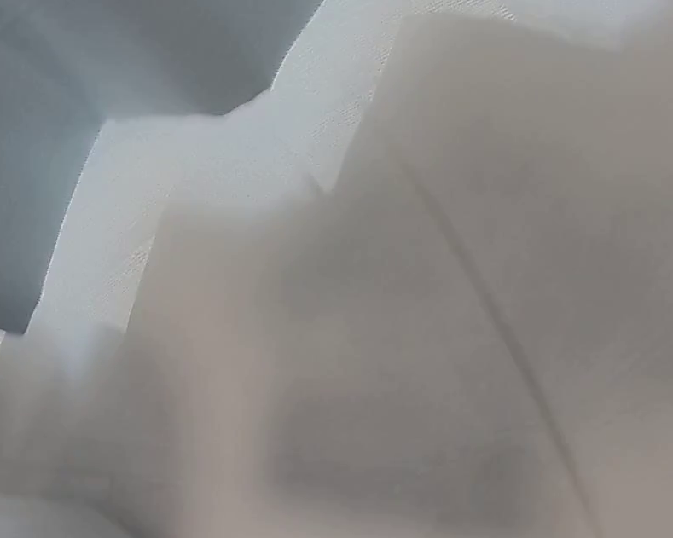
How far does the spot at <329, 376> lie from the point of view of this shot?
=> 171 mm
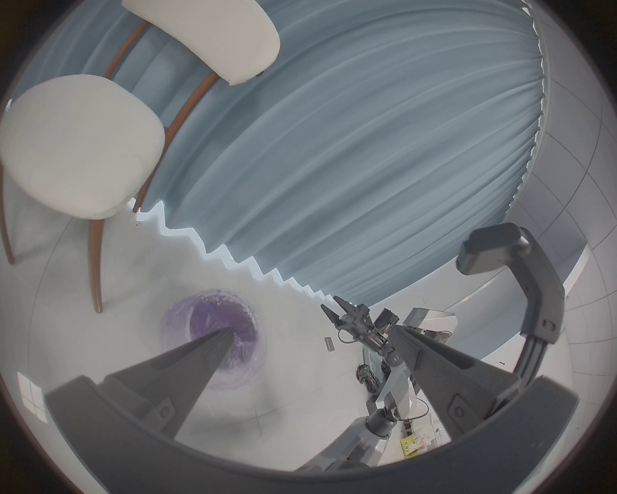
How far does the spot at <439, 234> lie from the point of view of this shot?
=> 1228 mm
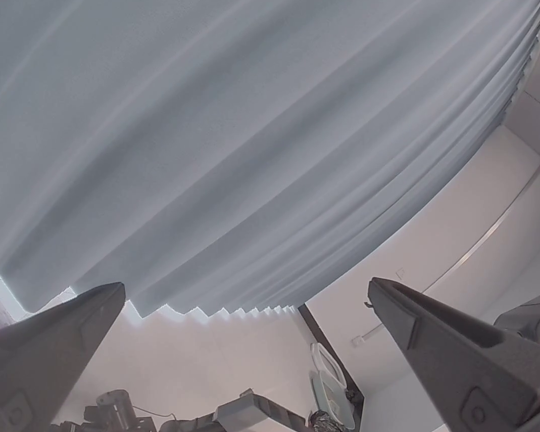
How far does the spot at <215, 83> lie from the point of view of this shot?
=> 347 mm
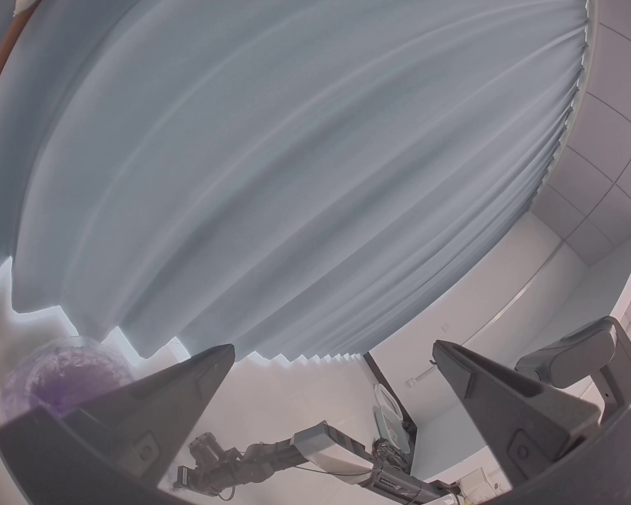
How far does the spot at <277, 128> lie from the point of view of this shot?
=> 251 mm
